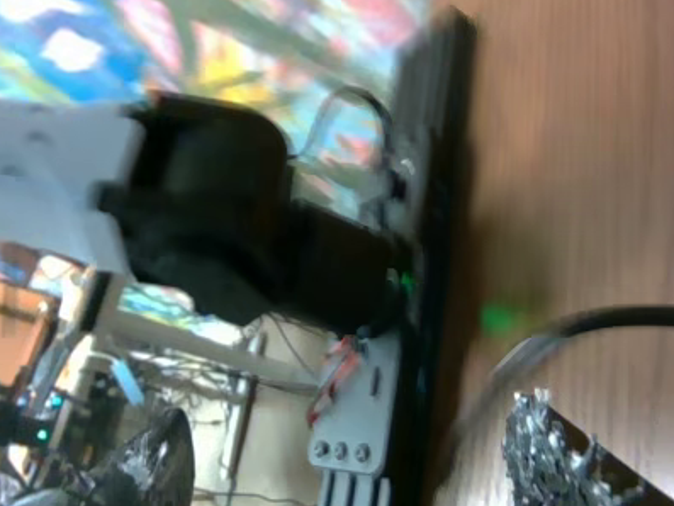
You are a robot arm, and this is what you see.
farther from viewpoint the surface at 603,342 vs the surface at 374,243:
surface at 374,243
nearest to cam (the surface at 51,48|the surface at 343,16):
surface at 343,16
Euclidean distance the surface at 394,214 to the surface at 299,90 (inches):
32.8
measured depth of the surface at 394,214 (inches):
12.9
